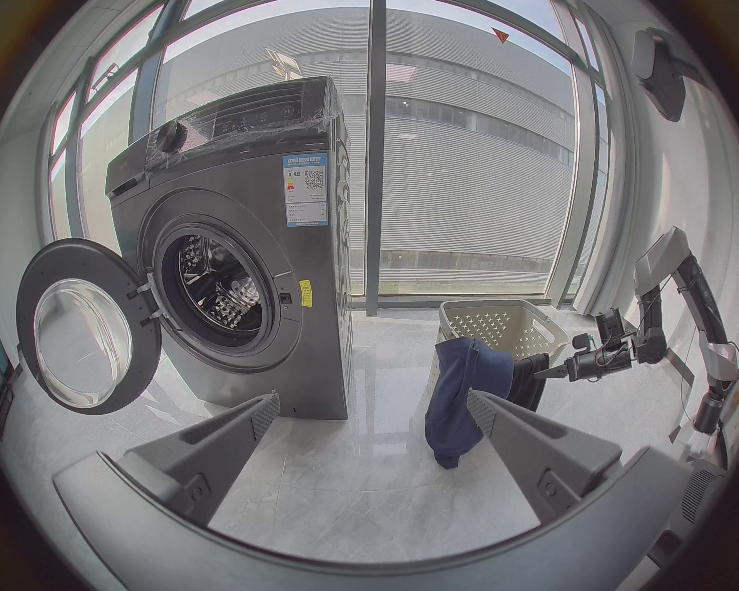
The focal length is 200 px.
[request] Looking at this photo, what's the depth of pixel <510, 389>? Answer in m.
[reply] 0.394 m
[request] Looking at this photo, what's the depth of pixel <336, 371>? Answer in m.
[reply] 0.459 m
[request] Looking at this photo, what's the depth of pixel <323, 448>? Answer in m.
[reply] 0.508 m
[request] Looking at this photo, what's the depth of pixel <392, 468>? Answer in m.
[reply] 0.455 m
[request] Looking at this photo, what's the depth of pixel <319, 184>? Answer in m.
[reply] 0.271 m
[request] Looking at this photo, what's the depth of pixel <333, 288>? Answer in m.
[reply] 0.356 m
